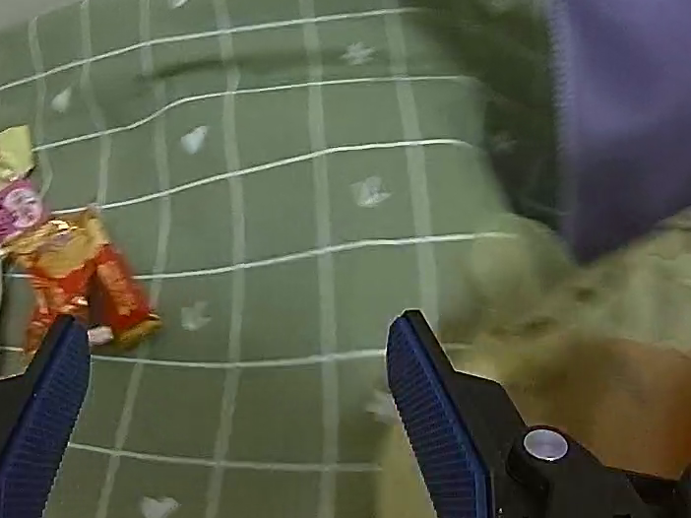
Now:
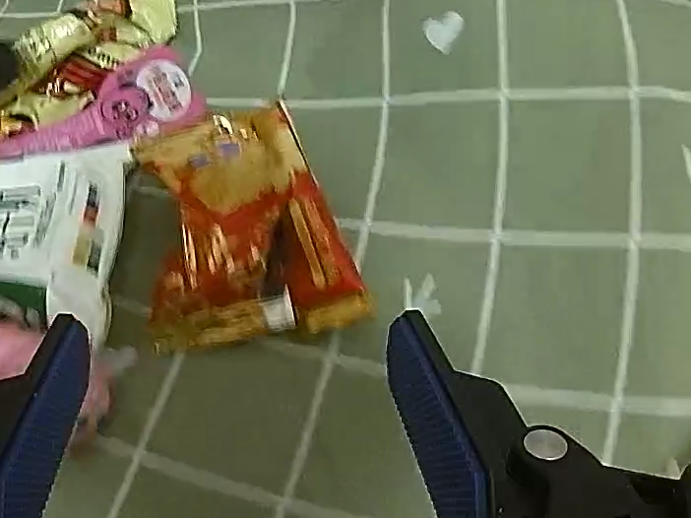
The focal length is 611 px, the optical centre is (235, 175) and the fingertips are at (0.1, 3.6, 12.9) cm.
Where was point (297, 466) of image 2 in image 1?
[123, 430]
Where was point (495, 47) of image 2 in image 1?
[228, 144]
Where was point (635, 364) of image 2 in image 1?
[340, 332]
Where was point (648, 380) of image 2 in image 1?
[349, 341]
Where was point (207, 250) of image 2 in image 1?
[53, 302]
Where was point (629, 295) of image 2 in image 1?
[327, 288]
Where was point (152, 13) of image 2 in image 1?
[13, 155]
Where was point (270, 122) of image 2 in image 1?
[85, 217]
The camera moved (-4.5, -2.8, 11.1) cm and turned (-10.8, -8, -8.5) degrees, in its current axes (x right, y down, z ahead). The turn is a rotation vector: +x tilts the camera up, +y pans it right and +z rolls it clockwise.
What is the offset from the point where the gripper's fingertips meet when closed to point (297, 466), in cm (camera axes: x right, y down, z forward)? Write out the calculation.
Match in image 1: (123, 430)
Lens distortion: noticeable, but triangulation still works here
Without the rotation = (123, 430) rotated by (10.8, 8, 8.5) degrees = (188, 289)
Shift in y = 289 - 466 = -177 px
Pixels from centre = 289 - 175 = 114 px
Depth = (focal length * move down - pixels from centre * move ahead) / shift = (611 * (-2.8) - 114 * 11.1) / (-177) = (-1710.8 - 1265.4) / (-177) = -2976.2 / (-177) = 16.8 cm
Right of the camera ≈ 1.9 cm
Down from the camera ≈ 8.7 cm
From the fingertips = (right, down, depth) - fingertips = (1.9, 8.7, 16.8) - (0.1, 3.6, 12.9) = (1.8, 5.1, 3.9) cm
Between the fingers? no
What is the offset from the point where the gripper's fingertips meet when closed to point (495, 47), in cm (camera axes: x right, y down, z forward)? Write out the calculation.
Match in image 1: (228, 144)
Lens distortion: too large to triangulate
Depth by eye ≈ 19.8 cm
Right of the camera ≈ 9.2 cm
Down from the camera ≈ -4.5 cm
From the fingertips = (right, down, depth) - fingertips = (9.2, -4.5, 19.8) - (0.1, 3.6, 12.9) = (9.1, -8.1, 6.9) cm
Between the fingers? no
